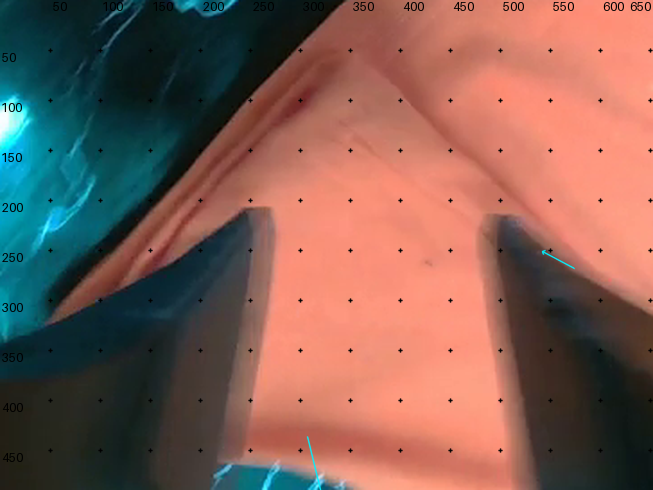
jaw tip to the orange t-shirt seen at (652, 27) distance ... 10.4 centimetres
